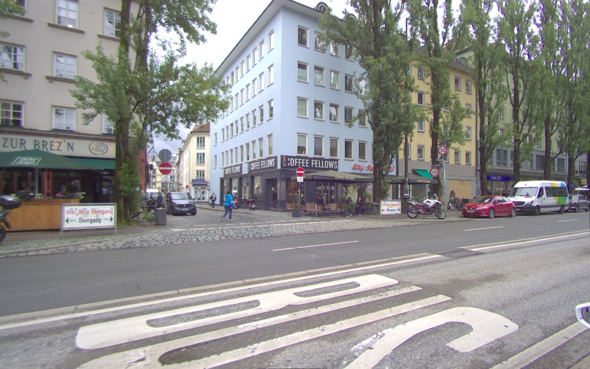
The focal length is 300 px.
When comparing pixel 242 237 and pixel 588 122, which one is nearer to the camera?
pixel 242 237

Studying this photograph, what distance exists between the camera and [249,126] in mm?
29893

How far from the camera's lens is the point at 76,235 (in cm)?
985

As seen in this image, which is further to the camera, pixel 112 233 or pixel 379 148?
pixel 379 148

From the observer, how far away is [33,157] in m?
11.9

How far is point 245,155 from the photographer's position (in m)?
31.3

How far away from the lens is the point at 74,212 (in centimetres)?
973

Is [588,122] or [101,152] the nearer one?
[101,152]

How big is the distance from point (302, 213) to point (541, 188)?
18649 millimetres

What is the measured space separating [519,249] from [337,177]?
42.0ft

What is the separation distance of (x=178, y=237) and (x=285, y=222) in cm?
521

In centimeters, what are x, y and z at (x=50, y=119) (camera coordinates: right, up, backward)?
(-1400, 367, -1714)

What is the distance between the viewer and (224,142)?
37116 mm

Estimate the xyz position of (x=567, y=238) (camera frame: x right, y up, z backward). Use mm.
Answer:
(7801, -1443, -8733)

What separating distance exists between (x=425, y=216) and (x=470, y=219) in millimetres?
2459

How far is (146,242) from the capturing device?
941 centimetres

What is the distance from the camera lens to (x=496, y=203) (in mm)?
19959

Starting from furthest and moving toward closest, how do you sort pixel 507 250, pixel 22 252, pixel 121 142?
pixel 121 142
pixel 22 252
pixel 507 250

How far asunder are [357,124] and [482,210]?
13.4 meters

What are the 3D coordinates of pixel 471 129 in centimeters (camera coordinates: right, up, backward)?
(2203, 698, -3834)

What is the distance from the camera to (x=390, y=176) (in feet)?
83.5

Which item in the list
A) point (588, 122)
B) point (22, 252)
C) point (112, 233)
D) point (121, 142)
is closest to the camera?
point (22, 252)

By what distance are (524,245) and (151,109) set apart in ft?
50.7
